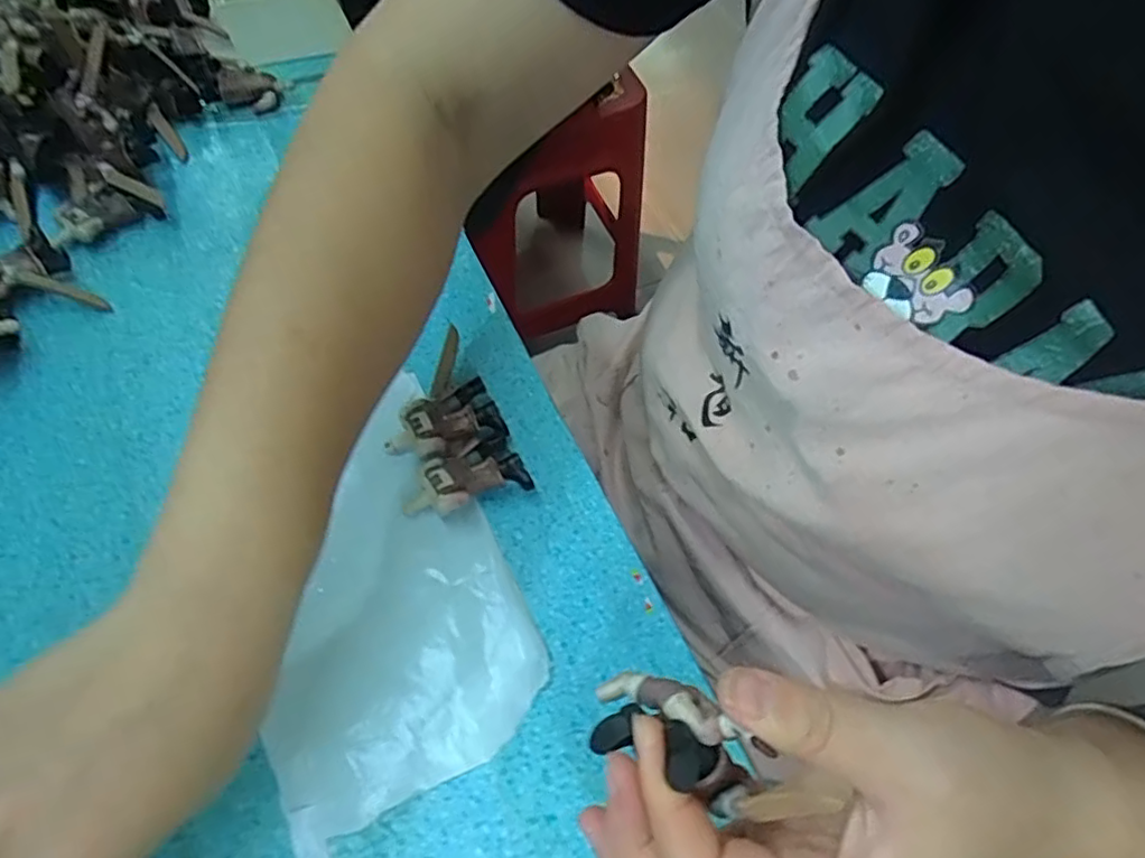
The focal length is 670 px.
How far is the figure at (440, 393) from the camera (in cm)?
35.2
